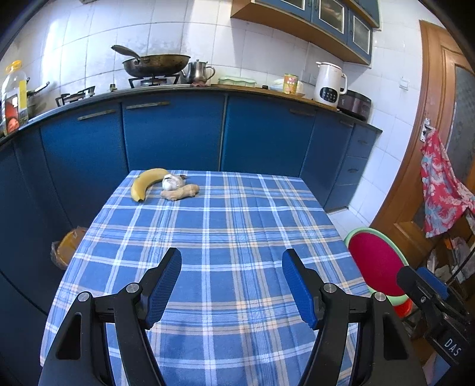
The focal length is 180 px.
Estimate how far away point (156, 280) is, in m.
0.079
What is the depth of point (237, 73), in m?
0.971
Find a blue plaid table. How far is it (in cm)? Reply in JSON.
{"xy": [225, 225], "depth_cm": 36.2}
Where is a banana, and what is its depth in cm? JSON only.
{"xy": [145, 181], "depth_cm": 42.2}
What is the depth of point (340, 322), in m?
0.051
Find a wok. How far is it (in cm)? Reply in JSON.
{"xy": [154, 63], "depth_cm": 53.0}
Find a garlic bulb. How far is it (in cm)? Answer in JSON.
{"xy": [171, 182], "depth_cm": 42.0}
